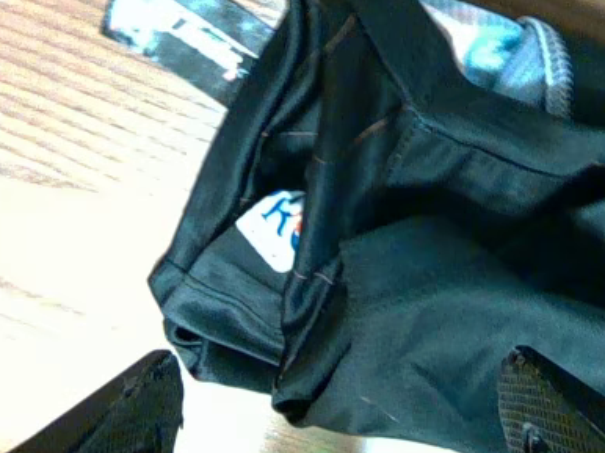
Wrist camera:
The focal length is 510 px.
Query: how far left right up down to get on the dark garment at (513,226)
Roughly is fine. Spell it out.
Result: Two inches to the right, zero inches up
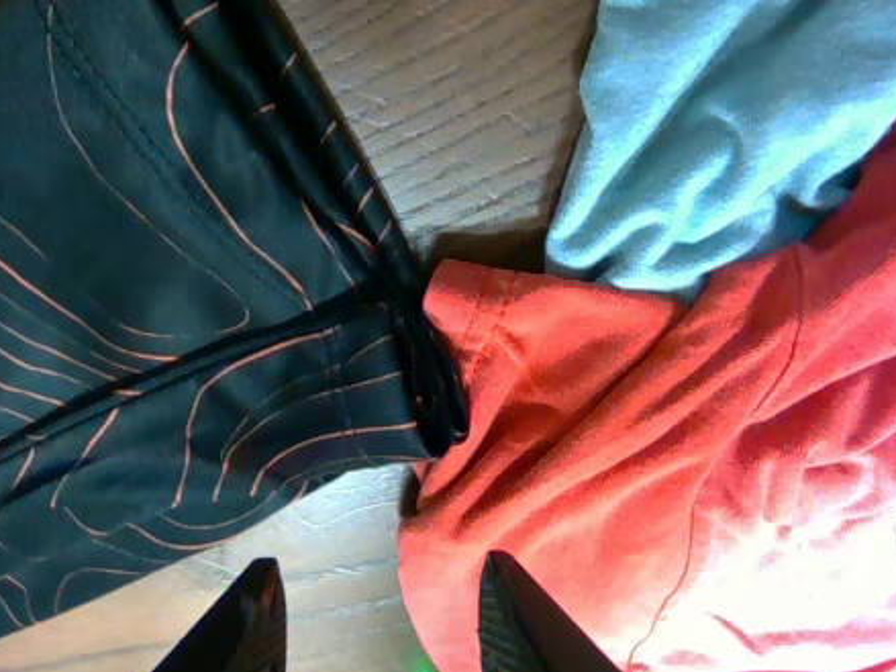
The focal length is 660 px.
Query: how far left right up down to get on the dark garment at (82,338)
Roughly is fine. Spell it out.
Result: Three inches to the left, zero inches up
